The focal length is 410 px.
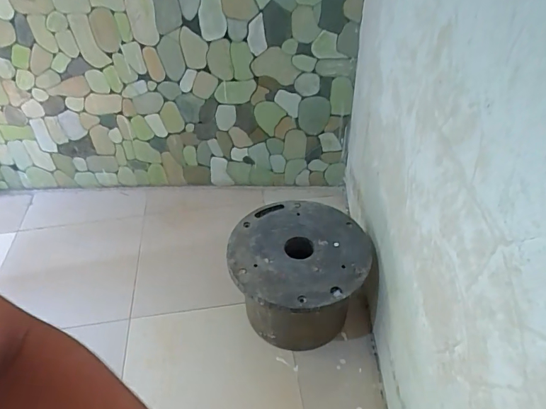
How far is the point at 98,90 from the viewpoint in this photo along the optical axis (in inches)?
72.46

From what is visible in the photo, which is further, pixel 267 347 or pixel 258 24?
pixel 258 24

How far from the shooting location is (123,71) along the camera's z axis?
178.0cm

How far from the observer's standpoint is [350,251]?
4.598ft

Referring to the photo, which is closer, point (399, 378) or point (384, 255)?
point (399, 378)

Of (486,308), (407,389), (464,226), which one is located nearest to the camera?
(486,308)

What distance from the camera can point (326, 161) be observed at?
2195 mm

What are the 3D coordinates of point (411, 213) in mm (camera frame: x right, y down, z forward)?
(367, 24, 1071)

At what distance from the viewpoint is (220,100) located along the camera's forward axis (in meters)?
1.917

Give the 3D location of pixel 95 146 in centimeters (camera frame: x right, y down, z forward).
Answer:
(-87.7, -28.9, 205.4)

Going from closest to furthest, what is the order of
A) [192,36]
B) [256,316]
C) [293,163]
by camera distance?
[256,316] < [192,36] < [293,163]

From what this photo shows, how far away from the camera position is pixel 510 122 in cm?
59.5

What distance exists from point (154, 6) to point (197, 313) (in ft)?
3.879

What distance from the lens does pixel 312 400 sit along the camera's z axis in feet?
4.580

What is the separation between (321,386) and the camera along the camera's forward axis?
141.5 centimetres

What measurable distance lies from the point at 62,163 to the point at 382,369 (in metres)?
1.796

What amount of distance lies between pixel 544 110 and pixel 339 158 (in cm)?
166.2

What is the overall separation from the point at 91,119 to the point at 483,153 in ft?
5.846

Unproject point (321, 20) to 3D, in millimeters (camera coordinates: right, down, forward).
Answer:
(213, -797, 1771)

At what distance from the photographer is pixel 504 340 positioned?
0.611 meters

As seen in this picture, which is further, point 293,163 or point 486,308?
point 293,163

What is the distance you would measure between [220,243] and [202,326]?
18.36 inches

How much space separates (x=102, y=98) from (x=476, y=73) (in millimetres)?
1640
